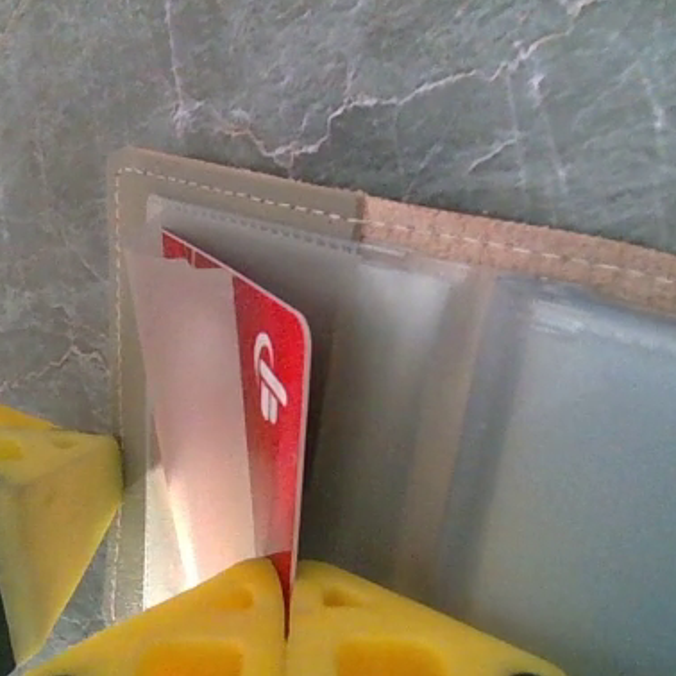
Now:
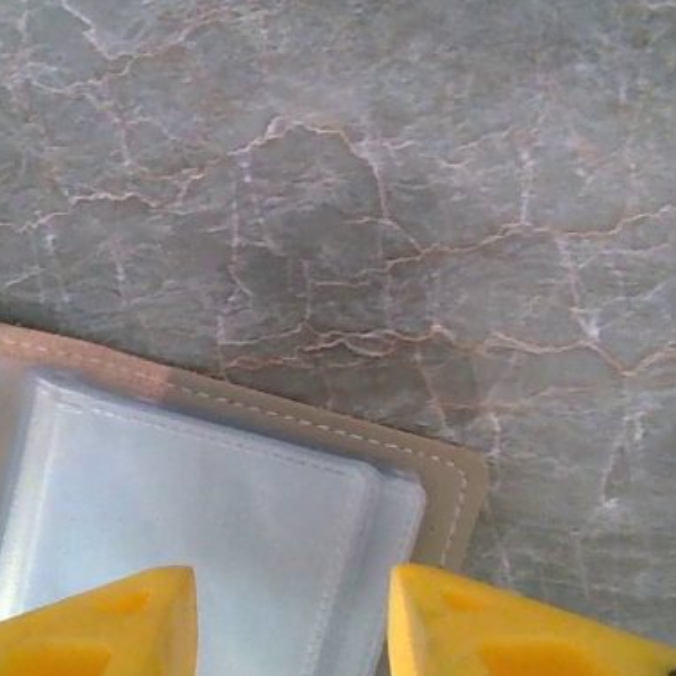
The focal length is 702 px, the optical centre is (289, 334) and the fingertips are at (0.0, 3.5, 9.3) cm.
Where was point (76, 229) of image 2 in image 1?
[579, 57]
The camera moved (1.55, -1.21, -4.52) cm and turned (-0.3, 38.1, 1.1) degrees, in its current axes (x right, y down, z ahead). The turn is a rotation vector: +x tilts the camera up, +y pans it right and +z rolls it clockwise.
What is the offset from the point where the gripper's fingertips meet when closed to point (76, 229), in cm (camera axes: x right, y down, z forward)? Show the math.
Match in image 1: (579, 57)
Lens distortion: small
With the camera's turn undone = (579, 57) rotated by (0.3, -38.1, -1.1) degrees = (87, 62)
Parallax in y = 62 - 229 = -167 px
Pixels from centre = 62 - 334 = -272 px
Depth = (focal length * move down - pixels from centre * move ahead) / parallax = (702 * (-1.21) - (-272) * (-4.52)) / (-167) = (-849.42 - 1229.44) / (-167) = -2078.86 / (-167) = 12.4 cm
Right of the camera = (x - centre x) * depth / focal length = (76 - 289) * 12.4 / 702 = -3.8 cm
Down from the camera = (y - centre y) * depth / focal length = (229 - 334) * 12.4 / 702 = -1.9 cm
Offset = (right, down, depth) - fingertips = (-3.8, -1.9, 12.4) - (0.0, 3.5, 9.3) = (-3.8, -5.4, 3.1) cm
Between the fingers? no
